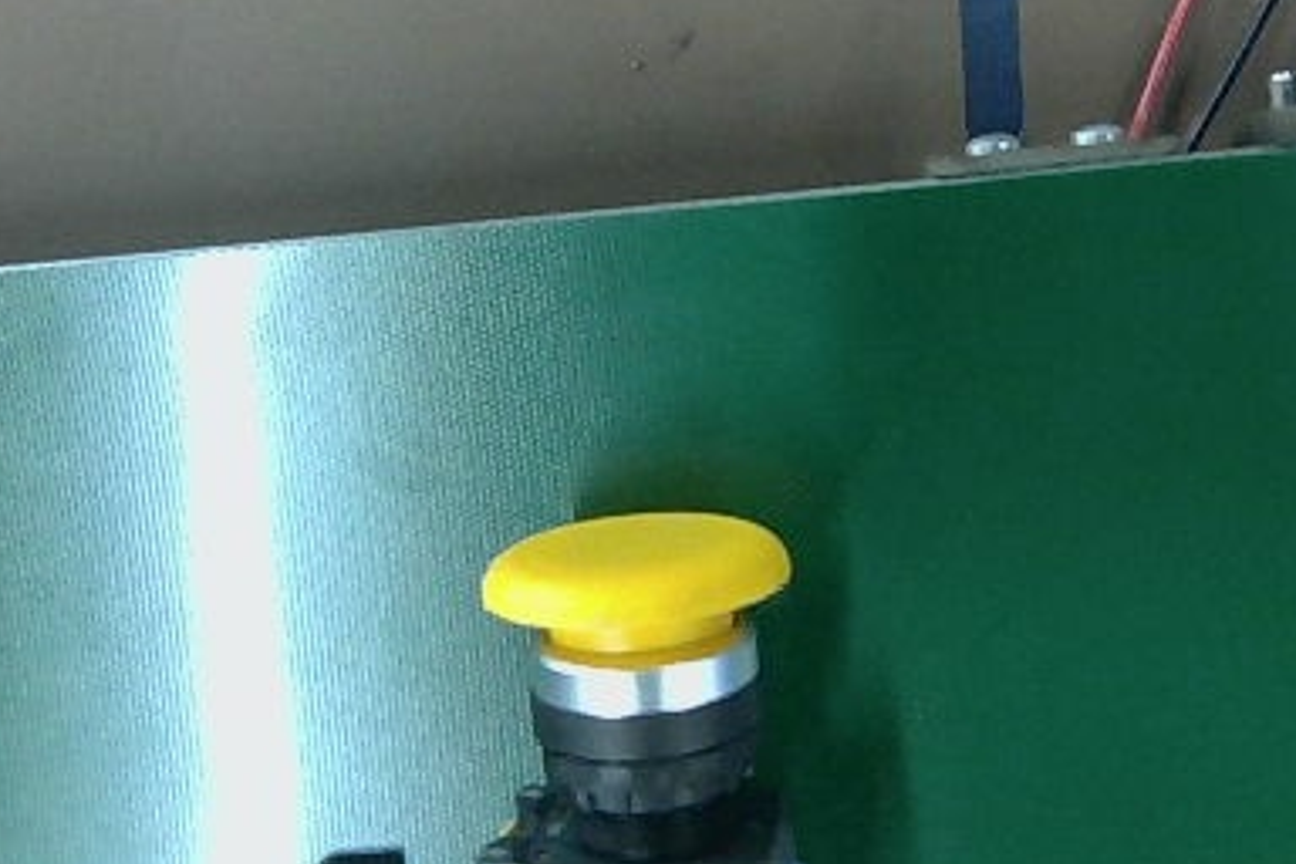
The overall length of the yellow button near [656, 585] works out to 3.9 cm.
